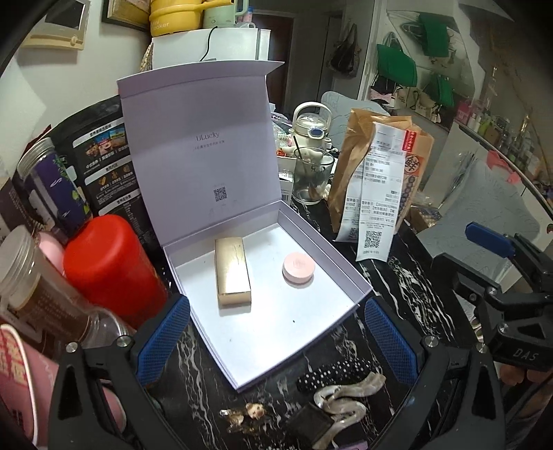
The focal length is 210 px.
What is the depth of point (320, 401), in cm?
18.9
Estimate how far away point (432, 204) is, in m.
1.40
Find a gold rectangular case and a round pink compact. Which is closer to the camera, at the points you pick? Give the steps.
Gold rectangular case: pixel (232, 270), depth ~ 28.6 cm
Round pink compact: pixel (298, 269), depth ~ 31.8 cm
Compare the depths: 28.6 < 31.8
Answer: gold rectangular case
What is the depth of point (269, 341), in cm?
25.9
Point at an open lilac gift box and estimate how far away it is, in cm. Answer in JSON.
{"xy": [349, 273], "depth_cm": 29.8}
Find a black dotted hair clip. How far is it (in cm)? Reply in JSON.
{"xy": [332, 374], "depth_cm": 21.4}
